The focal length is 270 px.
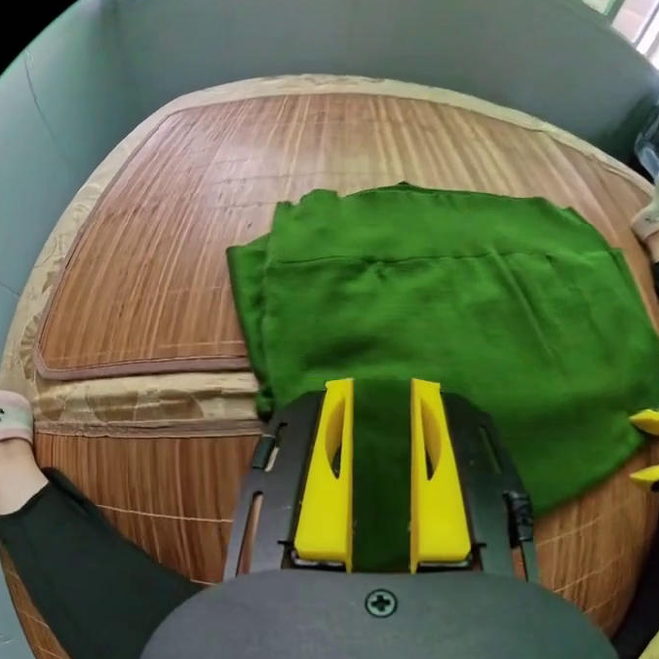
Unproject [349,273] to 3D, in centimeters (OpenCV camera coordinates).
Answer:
(1.8, -5.4, 26.6)

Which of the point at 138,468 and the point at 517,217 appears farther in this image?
the point at 517,217

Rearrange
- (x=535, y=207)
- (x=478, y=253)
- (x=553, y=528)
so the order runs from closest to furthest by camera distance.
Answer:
(x=553, y=528) < (x=478, y=253) < (x=535, y=207)

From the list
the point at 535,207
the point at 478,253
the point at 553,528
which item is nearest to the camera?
the point at 553,528

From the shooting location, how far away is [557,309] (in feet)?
0.82

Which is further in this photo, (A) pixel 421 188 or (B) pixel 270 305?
(A) pixel 421 188

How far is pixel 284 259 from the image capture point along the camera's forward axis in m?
0.27

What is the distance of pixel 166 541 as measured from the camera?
187mm

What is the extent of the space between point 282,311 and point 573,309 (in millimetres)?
331

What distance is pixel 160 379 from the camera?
24.7 cm

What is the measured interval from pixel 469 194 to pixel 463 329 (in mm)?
243

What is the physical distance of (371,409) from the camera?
0.21m

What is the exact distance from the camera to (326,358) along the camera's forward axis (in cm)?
22.7

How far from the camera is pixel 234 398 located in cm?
23.6

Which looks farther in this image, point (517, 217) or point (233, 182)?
point (233, 182)

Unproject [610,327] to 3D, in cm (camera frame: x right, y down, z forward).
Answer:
(35.9, -2.6, 23.7)

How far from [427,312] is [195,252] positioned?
0.904 feet

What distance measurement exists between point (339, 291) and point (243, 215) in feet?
0.62

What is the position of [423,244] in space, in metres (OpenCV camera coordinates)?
(0.100, -0.098, 0.291)

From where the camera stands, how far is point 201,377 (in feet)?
0.81

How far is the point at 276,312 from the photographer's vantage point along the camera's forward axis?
0.24m

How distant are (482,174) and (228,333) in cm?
47.2

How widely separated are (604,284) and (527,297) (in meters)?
0.18
